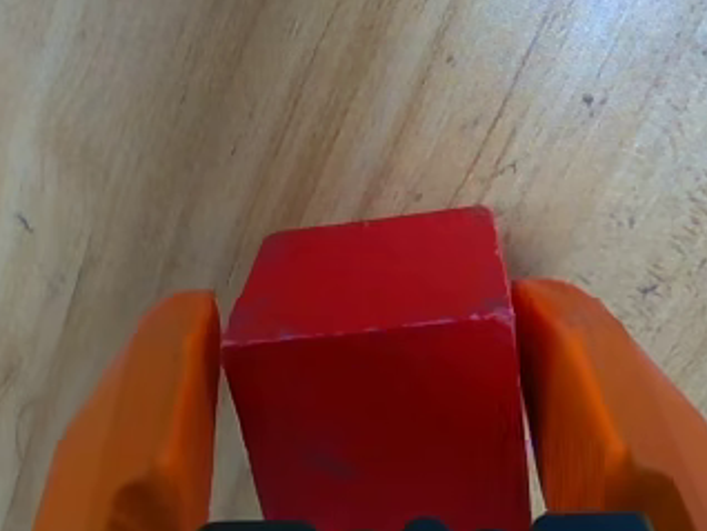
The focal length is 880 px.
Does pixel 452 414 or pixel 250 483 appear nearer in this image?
pixel 452 414

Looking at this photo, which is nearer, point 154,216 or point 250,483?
point 154,216

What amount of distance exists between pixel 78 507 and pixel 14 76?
0.274 ft

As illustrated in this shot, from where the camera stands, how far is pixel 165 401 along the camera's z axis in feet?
0.363

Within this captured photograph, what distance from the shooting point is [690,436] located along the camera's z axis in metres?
0.105

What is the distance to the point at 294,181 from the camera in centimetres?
15.2

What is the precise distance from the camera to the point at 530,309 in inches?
5.18

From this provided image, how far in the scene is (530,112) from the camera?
0.474 ft

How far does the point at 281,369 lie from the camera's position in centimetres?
12.0

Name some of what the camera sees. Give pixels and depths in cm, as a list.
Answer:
- red cube (376,387): 12.0 cm

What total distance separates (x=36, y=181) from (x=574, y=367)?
0.099 metres

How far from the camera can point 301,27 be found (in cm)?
14.1

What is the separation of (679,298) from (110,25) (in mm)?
109

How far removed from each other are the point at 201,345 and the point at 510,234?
0.059 m

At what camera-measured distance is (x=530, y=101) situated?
0.471 feet

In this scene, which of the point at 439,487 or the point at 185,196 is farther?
the point at 185,196

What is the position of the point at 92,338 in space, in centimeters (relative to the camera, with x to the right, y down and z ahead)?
(-5.1, 1.4, 16.9)

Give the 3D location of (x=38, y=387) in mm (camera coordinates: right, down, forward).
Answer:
(-64, 25, 175)
